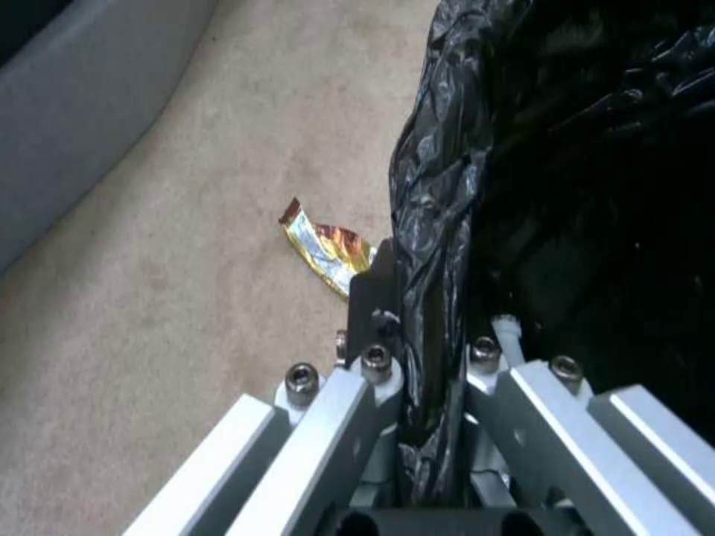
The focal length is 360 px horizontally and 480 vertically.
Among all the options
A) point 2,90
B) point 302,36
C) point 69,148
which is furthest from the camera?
point 302,36

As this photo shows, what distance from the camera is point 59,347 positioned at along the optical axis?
0.448m

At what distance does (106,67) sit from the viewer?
1.869 ft

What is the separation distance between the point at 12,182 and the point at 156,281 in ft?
0.734

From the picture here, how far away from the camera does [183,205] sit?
1.880 ft

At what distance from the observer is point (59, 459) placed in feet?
1.259

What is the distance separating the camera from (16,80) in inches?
18.32

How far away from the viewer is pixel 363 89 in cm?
71.4

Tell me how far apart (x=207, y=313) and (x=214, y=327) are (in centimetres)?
2.1

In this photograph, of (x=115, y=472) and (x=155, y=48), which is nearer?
(x=115, y=472)

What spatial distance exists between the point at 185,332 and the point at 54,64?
1.148 ft

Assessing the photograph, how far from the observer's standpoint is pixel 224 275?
0.499 metres

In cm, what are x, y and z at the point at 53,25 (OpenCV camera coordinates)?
(-42.7, -25.4, 50.0)

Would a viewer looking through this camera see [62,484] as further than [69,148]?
No

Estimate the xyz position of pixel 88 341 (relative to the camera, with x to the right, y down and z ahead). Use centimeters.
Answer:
(-34.2, 7.2, 45.1)

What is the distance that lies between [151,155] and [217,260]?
0.258 m

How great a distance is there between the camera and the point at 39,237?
54.4 cm
